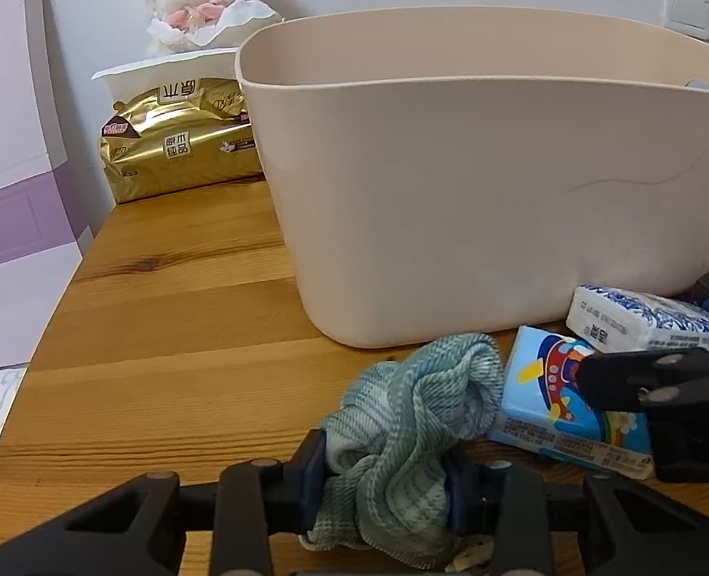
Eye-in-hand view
the depth at the pale beige plastic bin at (511, 190)? Reply in plain English. -> It's 0.150 m away.
Could you estimate how far the crumpled green cloth at (421, 416) is from the camera? Reply in plain English. -> About 0.114 m from the camera.
Tell me the distance from the camera to the gold tissue pack at (176, 139). Reply in plain English. -> Around 0.340 m.
Camera-to-cartoon-printed tissue pack at (563, 403) range? Reply in plain English. -> 0.150 m from the camera.
Given the spot at pixel (226, 26) and the spot at pixel (533, 40), return the one farther from the camera. Reply in plain English. -> The spot at pixel (226, 26).
